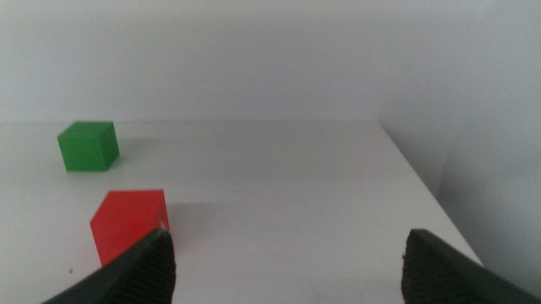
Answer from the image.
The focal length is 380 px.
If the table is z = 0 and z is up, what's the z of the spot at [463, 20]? 6.8 inches.
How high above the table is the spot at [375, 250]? 0.0 inches.
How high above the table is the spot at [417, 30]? 6.1 inches.
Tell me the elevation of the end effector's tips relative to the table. 6.7 inches.
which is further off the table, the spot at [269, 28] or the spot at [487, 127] The spot at [269, 28].
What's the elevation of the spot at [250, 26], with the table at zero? 5.9 inches.
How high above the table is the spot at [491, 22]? 6.8 inches.
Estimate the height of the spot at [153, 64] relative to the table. 3.3 inches.
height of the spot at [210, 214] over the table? 0.0 inches.
